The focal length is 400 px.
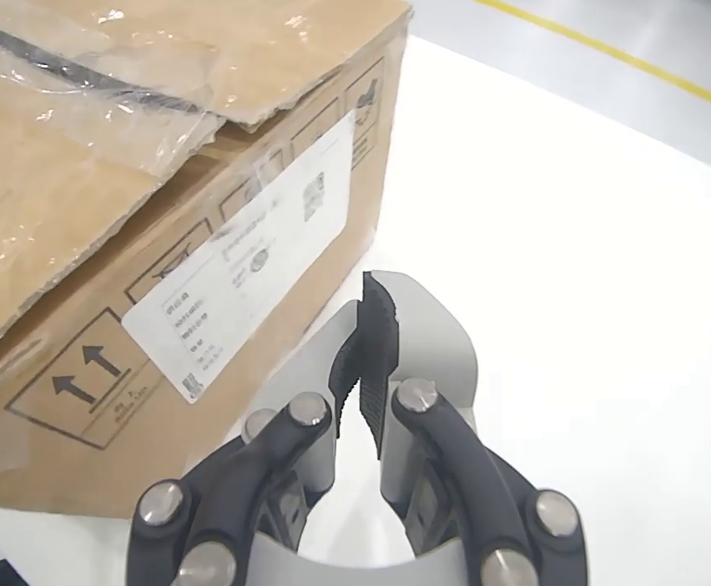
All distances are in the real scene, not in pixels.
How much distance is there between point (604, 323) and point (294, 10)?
287 millimetres

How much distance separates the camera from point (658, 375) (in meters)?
0.274

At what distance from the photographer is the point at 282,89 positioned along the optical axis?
0.139m

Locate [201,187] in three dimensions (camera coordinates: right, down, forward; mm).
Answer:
(-49, -33, 127)

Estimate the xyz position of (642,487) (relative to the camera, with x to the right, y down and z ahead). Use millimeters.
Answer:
(180, 122, 235)

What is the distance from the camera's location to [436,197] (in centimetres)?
35.1

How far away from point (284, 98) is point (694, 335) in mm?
342

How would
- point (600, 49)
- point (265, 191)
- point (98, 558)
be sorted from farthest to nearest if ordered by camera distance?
1. point (600, 49)
2. point (98, 558)
3. point (265, 191)

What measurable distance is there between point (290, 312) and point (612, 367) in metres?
0.230

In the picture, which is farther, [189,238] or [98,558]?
[98,558]

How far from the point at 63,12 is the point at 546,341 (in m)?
0.325

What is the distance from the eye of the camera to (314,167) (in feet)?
0.583

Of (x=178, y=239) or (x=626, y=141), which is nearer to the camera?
(x=178, y=239)

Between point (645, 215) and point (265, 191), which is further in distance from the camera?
point (645, 215)

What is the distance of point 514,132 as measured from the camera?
405mm

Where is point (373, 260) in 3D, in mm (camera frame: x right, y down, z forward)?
(11, -25, 313)

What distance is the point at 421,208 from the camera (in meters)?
0.344

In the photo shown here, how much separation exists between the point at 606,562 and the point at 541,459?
65mm

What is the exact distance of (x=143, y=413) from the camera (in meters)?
0.153

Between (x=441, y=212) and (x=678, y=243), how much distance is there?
21.9 centimetres

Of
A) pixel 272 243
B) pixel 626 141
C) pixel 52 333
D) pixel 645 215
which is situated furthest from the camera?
pixel 626 141

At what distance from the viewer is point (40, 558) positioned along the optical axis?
0.204 metres

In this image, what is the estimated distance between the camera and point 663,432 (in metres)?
0.253
